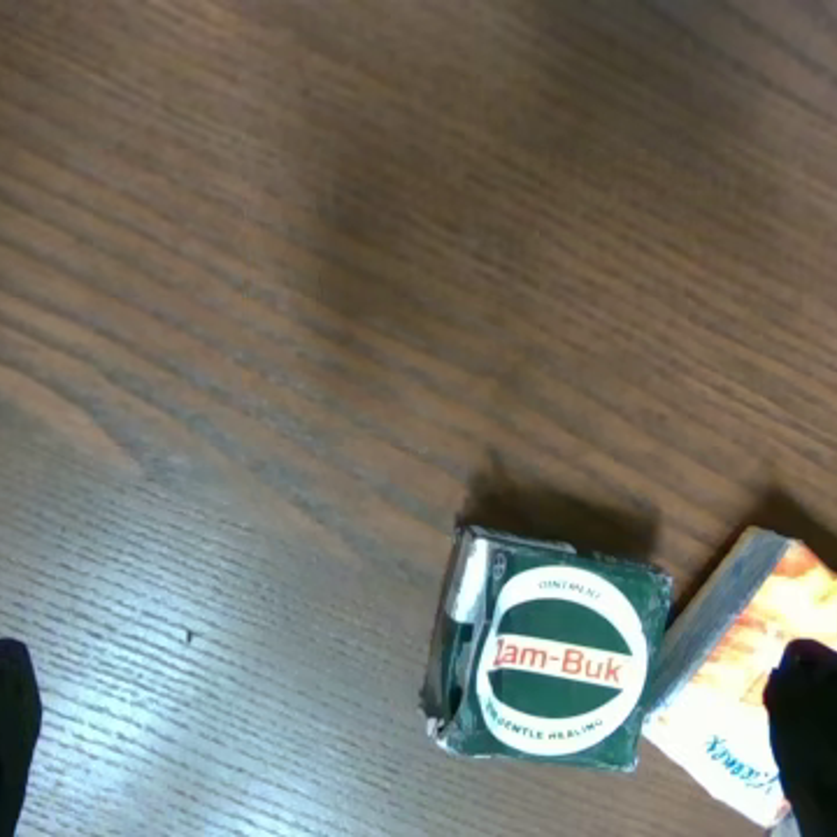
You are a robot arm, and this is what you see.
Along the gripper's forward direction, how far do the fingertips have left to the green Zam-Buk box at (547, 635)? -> 9.5 cm
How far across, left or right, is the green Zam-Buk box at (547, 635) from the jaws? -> 4.4 cm right
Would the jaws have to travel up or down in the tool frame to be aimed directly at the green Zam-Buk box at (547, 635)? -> down
